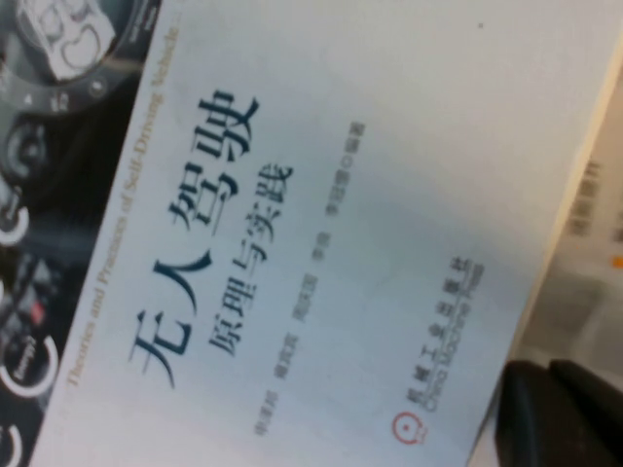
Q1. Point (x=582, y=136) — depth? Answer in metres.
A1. ~0.103 m

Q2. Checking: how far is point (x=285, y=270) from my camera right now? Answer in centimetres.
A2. ~12.4 cm

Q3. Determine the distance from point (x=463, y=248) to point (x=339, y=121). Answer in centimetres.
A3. ~3.6 cm

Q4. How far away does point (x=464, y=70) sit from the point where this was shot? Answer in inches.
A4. ~4.3 in

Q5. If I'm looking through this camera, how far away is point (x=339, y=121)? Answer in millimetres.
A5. ~120 mm

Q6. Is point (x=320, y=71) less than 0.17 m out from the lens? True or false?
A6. true

